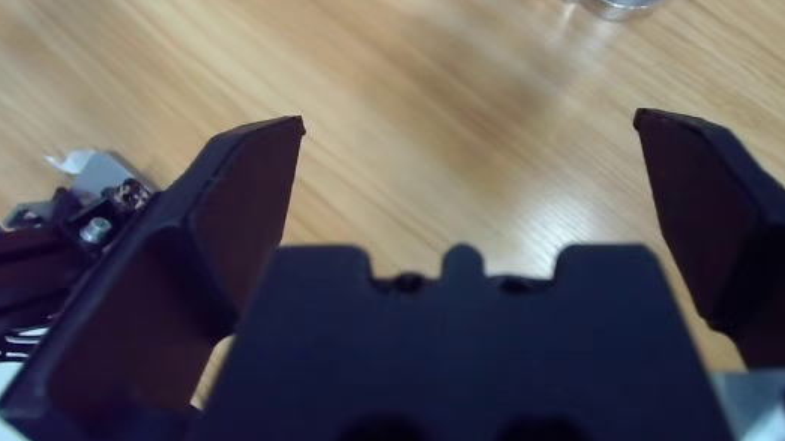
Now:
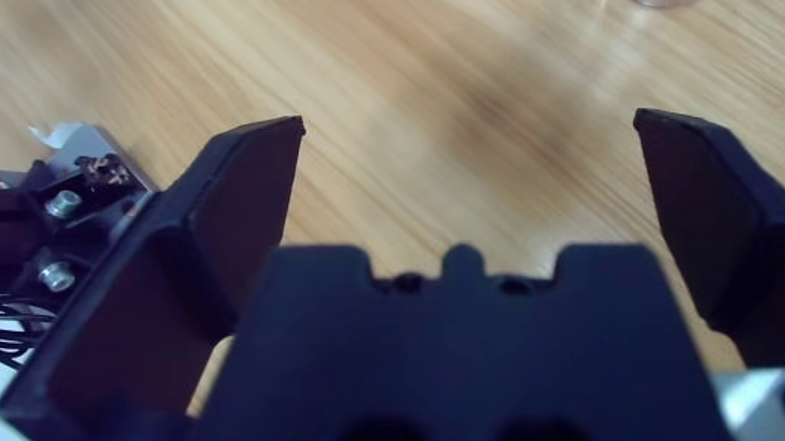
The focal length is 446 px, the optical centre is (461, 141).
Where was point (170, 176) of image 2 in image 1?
hidden
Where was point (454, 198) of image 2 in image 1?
[444, 199]
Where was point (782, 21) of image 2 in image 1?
[728, 28]
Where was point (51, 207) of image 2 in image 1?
[85, 234]
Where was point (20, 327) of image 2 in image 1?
hidden
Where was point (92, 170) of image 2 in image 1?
[118, 199]
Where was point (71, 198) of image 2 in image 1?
[102, 224]
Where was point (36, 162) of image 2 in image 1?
[59, 190]
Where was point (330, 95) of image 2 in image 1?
[326, 112]
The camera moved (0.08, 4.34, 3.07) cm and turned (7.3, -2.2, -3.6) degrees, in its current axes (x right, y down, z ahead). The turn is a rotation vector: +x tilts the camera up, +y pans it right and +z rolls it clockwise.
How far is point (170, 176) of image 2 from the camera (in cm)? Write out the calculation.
Match in image 1: hidden, so can't triangulate
Estimated depth ≈ 28.8 cm
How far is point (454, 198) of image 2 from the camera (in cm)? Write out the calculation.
Match in image 1: (444, 199)
Lens distortion: small
Without the rotation = (444, 199) rotated by (-7.3, 2.2, 3.6) degrees = (455, 257)
Disparity in y = 257 - 198 = 59 px
Pixels from centre = 257 - 141 = 116 px
Depth = (focal length × move down - pixels from centre × move ahead) / disparity = (446 × 4.34 - 116 × 3.07) / 59 = (1935.64 - 356.12) / 59 = 1579.52 / 59 = 26.8 cm
